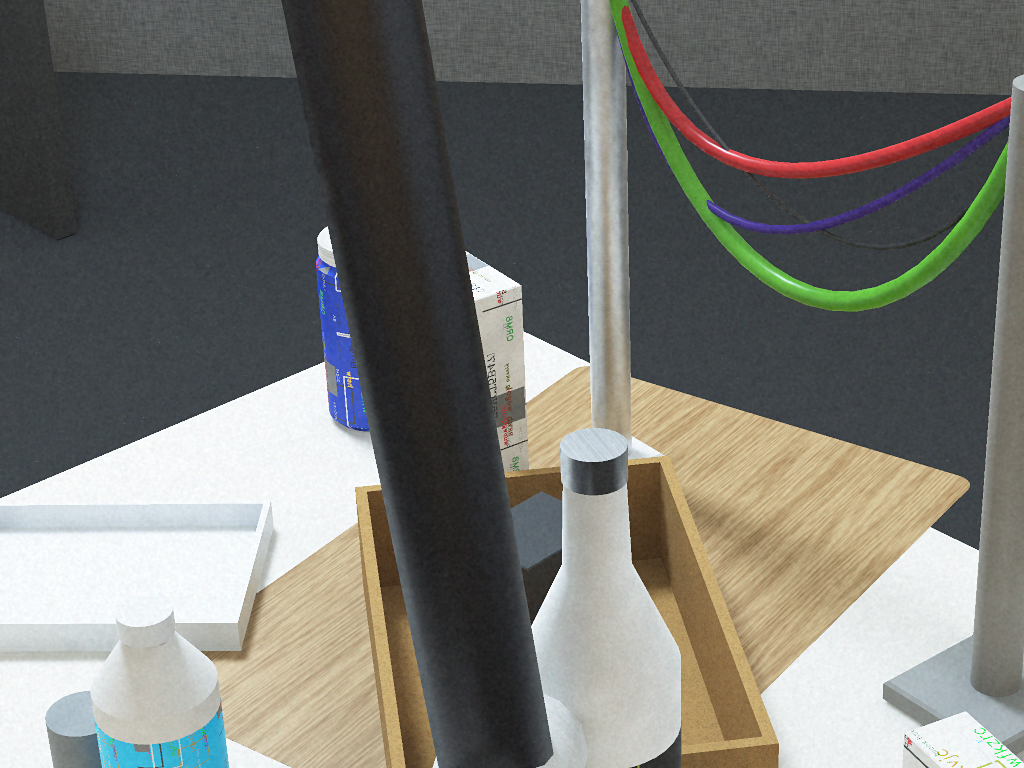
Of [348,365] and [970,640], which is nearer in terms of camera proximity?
[970,640]

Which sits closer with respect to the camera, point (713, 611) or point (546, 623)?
point (546, 623)

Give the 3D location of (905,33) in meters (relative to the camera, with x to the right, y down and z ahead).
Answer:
(0.739, -0.658, 4.203)

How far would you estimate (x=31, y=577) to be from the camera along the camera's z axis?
1458 mm

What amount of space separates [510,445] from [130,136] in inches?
114.22

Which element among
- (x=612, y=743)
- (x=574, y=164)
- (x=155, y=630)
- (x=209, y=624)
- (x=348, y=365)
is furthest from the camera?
(x=574, y=164)

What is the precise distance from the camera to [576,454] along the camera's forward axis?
981mm

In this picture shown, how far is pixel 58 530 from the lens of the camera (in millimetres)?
1508

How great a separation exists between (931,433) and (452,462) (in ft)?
7.604

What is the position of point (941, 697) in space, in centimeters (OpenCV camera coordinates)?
(24.7, 18.0, 128.7)

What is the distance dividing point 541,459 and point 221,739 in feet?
1.452

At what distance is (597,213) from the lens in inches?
57.05

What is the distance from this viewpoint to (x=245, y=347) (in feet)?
11.272

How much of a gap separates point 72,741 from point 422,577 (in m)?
0.397

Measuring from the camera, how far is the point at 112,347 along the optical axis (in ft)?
11.330

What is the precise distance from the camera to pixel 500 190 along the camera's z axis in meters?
3.925

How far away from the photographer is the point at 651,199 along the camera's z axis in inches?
152.19
